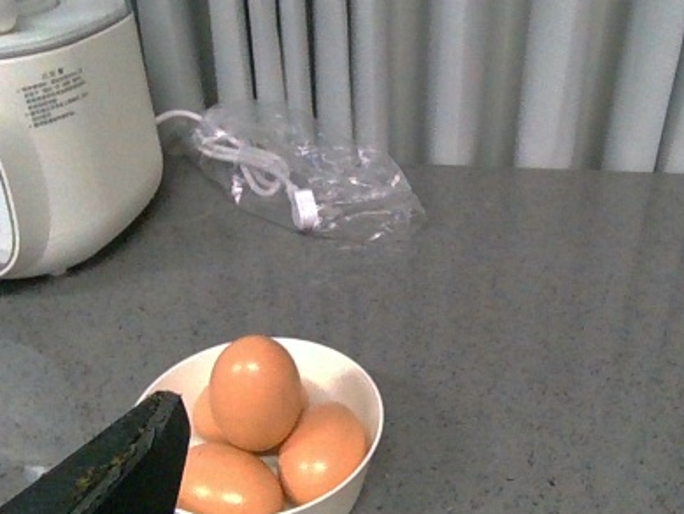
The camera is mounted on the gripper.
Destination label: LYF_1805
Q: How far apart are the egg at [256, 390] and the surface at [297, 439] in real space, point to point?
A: 35 millimetres
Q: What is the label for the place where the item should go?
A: The destination label is LYF_1805.
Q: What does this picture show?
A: It shows brown eggs in a white bowl on a grey surface, with a white appliance and its bagged cord behind them and a dark gripper finger at the lower left.
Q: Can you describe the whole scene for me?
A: A white bowl of brown eggs sits on a speckled grey surface, with a dark gripper finger reaching in at the lower left. Behind it on the left is a rounded white appliance, and its white cord is bundled in a clear plastic bag. Pale grey curtains hang across the background.
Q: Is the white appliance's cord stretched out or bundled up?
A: The cord is bundled up inside a clear plastic bag.
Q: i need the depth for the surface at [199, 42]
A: 690 millimetres
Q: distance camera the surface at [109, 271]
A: 539 millimetres
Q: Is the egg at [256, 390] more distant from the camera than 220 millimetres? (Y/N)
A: Y
